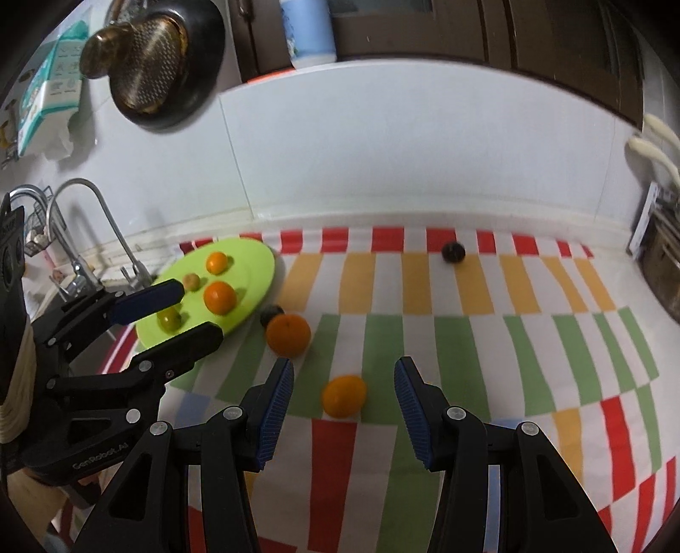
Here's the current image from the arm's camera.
(1) Which object has the greater depth, the small orange at (344, 396) or the checked cloth at (489, 323)?
Solution: The checked cloth.
(2) Which object has the greater depth, the surface at (151, 200) or the surface at (200, 306)?
Solution: The surface at (151, 200).
(3) Which object has the greater depth, the surface at (491, 288) or the surface at (308, 485)?
Solution: The surface at (491, 288).
(4) Which object has the greater depth, the surface at (207, 277) or the surface at (527, 265)?
Solution: The surface at (207, 277).
(5) How far back from the lens is the surface at (488, 196)? (Unit: cm)
Solution: 31.2 centimeters.
